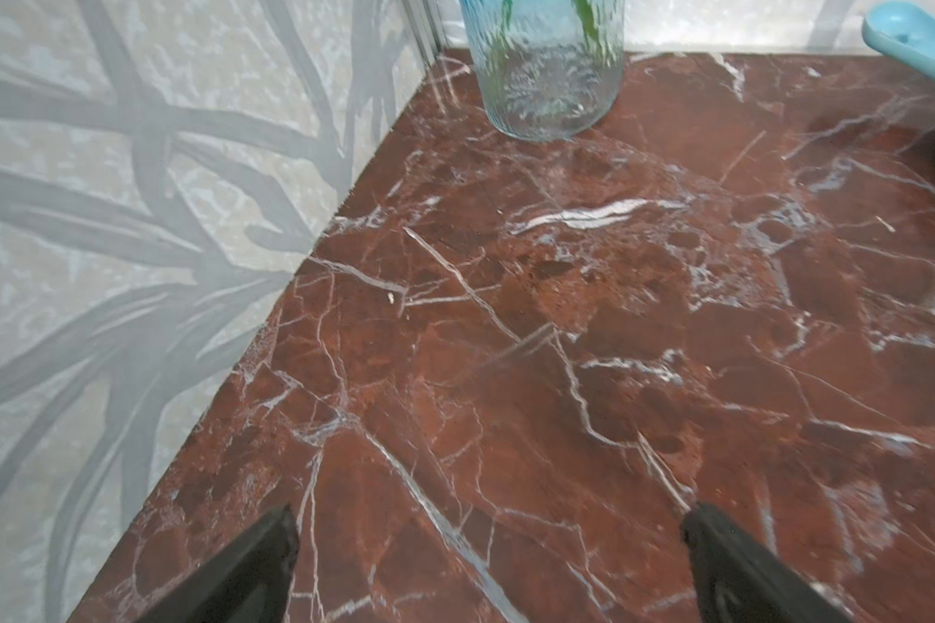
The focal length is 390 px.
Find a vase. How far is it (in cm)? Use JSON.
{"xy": [546, 61], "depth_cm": 29.6}
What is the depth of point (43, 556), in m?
0.26
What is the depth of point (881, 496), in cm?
17.9
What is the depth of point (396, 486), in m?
0.23
